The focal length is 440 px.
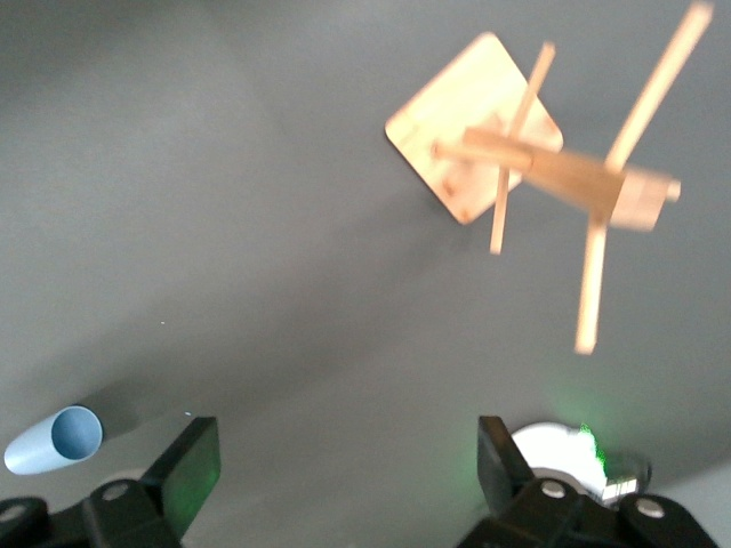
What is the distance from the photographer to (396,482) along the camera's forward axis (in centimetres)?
73.9

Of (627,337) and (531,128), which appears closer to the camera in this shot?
(531,128)

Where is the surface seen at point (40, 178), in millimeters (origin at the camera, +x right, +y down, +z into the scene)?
(-399, -118, 532)

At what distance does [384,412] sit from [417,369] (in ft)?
0.301

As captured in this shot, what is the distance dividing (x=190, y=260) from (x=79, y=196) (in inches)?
5.94

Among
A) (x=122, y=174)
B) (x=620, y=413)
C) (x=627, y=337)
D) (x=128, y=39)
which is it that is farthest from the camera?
(x=620, y=413)

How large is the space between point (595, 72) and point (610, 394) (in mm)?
477

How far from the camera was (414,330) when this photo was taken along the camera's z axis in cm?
63.4

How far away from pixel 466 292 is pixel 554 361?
186 millimetres

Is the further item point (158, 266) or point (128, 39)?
point (158, 266)

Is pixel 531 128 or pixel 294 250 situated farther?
pixel 294 250

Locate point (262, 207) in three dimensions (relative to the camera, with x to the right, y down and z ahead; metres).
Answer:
(-0.135, -0.087, 0.558)

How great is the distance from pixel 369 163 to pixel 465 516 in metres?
0.634

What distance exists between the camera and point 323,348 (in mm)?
638

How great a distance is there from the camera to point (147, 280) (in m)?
0.587

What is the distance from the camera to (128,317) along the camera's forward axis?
607 millimetres

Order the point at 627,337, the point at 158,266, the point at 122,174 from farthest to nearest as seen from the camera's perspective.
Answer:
the point at 627,337 → the point at 158,266 → the point at 122,174

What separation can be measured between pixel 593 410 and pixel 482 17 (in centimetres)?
59.5

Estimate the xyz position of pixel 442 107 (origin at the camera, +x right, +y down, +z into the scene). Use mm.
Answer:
(86, -195, 511)

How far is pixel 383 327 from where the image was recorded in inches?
24.78

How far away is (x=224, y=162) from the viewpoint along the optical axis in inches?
21.07

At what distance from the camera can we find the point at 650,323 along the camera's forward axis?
648 millimetres

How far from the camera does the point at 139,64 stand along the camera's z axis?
492 mm
